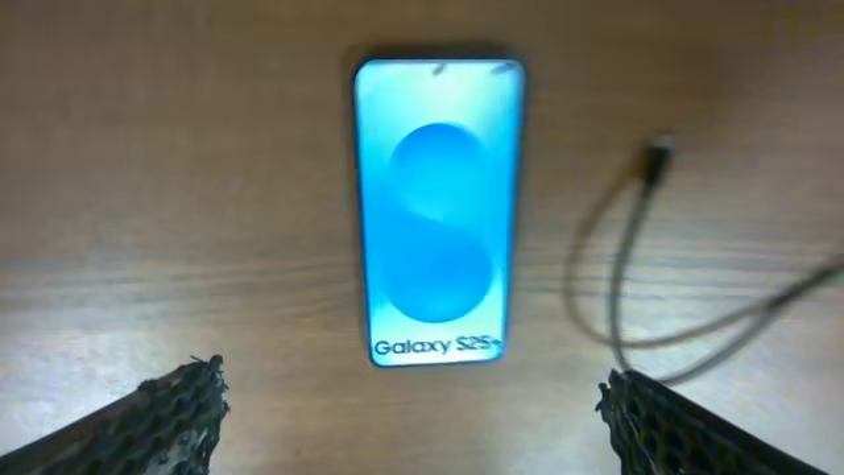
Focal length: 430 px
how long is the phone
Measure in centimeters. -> 15.6
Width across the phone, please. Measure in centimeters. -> 7.5
